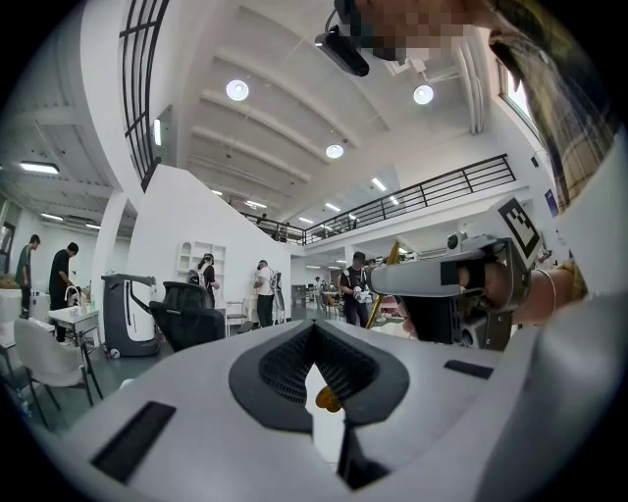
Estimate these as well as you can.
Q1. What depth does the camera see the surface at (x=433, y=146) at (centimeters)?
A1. That's 335.9 cm.

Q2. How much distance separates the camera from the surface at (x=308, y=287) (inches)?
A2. Looks like 266.5 in.

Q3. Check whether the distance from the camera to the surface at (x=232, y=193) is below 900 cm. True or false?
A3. True.

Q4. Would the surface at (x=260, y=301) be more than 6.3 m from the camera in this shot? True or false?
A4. False.

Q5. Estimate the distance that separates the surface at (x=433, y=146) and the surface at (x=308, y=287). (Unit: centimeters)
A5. Somewhere around 734.5 cm.

